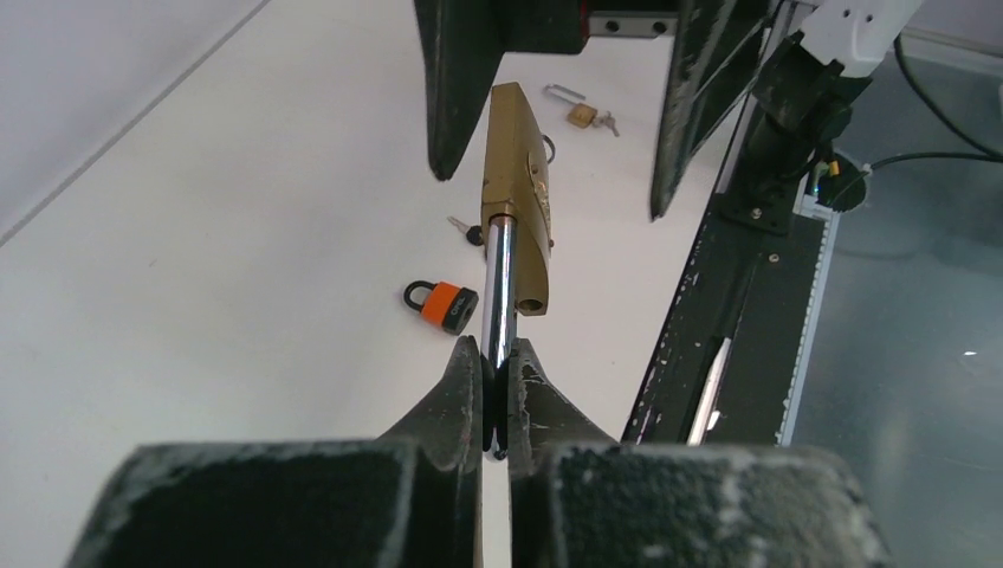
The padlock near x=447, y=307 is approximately 42mm in width.
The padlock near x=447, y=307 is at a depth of 489mm.
